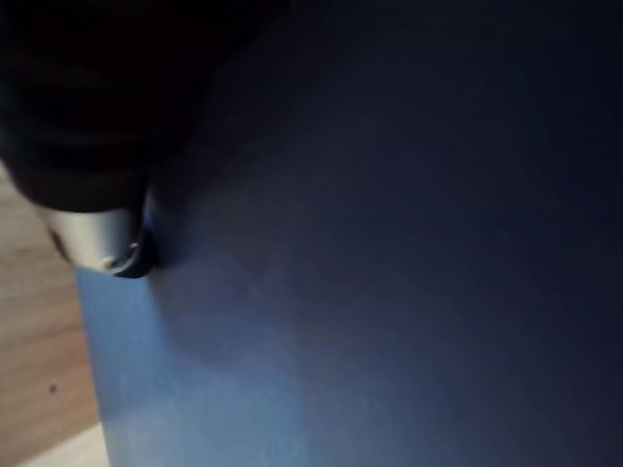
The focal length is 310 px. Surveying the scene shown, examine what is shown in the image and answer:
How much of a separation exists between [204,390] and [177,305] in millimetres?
26

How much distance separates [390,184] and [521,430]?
3.9 cm

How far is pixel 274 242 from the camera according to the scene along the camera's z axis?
0.064m

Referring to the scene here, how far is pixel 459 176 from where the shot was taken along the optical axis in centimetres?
4.3

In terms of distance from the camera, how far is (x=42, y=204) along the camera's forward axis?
67 millimetres

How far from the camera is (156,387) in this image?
0.106 m

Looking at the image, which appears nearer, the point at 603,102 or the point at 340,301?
the point at 603,102

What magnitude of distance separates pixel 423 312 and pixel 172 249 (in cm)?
6.9

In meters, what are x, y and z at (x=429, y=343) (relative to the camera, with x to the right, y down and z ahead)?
(0.021, 0.015, 0.048)

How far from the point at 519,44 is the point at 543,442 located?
1.99 inches

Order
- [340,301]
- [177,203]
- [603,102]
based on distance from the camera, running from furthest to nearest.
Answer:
[177,203]
[340,301]
[603,102]

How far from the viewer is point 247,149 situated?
0.215 feet

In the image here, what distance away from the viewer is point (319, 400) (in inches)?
2.45

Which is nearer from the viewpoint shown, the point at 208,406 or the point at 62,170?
the point at 62,170

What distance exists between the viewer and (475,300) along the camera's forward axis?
44 mm

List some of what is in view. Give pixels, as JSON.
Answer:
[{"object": "blue folder", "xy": [389, 293]}]

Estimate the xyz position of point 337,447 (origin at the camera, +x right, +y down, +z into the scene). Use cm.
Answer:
(0.9, 4.5, 7.1)

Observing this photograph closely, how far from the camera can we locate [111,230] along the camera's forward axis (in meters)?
0.077
